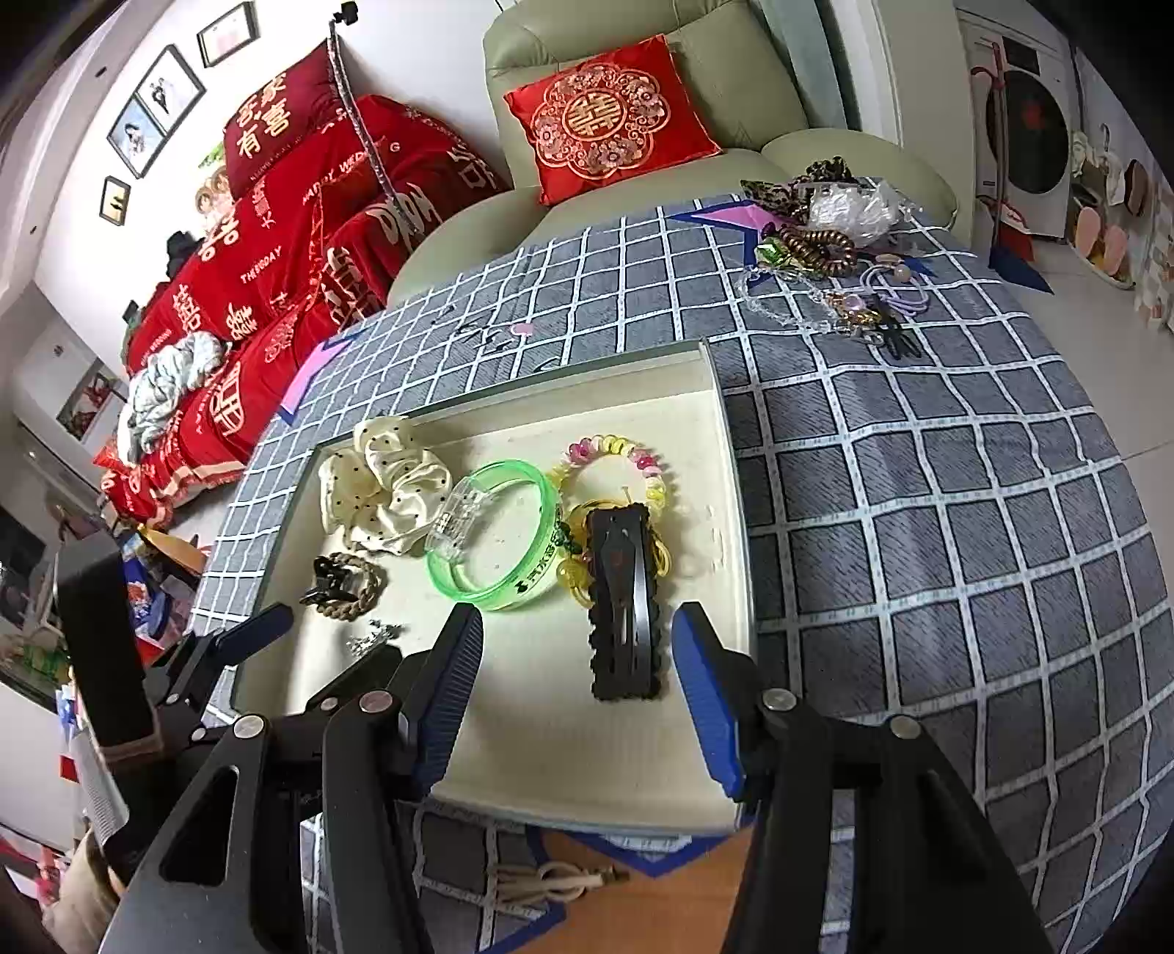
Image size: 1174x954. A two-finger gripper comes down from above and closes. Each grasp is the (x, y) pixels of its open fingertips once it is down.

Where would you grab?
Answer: [[489, 632], [565, 474]]

